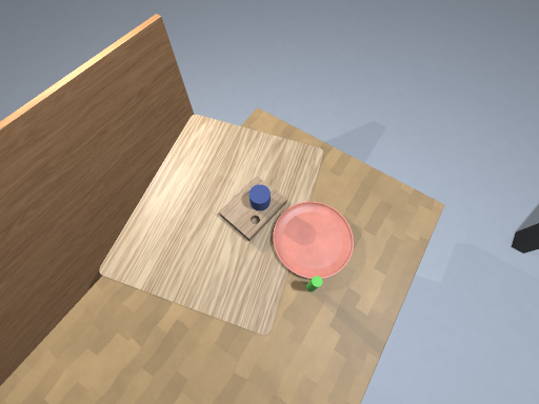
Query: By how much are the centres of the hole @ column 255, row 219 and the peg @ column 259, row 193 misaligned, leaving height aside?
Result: About 5 cm.
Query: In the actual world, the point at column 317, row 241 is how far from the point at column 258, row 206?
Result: About 16 cm.
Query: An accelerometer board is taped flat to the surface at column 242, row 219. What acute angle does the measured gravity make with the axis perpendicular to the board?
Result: About 0°.
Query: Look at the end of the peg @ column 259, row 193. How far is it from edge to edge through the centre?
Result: About 5 cm.
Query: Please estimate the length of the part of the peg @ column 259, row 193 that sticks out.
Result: About 4 cm.
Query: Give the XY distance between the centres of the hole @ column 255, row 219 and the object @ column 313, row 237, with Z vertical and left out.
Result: About 14 cm.
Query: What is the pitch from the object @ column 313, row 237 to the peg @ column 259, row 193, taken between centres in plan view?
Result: About 15 cm.
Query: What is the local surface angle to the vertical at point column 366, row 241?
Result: About 90°.
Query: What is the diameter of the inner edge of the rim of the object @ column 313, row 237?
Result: About 18 cm.
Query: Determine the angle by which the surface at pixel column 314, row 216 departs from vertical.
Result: About 89°.
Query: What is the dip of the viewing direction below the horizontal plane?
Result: About 65°.
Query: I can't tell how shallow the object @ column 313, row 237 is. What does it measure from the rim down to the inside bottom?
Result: About 1 cm.
